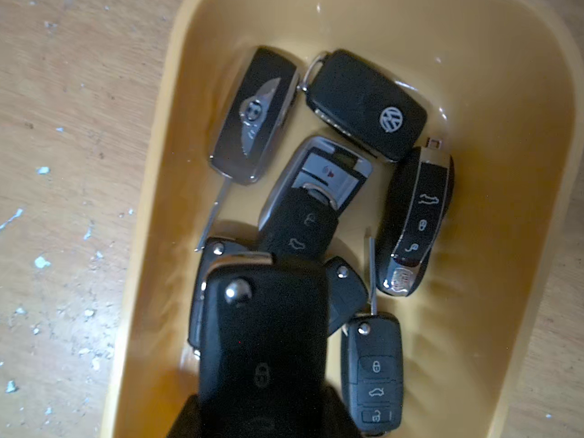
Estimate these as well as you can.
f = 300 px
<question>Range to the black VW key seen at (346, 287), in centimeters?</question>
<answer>It's roughly 16.6 cm from the lens.</answer>
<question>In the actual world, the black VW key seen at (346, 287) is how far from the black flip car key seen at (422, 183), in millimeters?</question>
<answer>Close to 65 mm.</answer>
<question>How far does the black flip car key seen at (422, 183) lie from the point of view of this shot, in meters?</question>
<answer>The black flip car key seen at (422, 183) sits about 0.162 m away.</answer>
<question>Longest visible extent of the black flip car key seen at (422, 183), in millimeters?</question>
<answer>Somewhere around 84 mm.</answer>
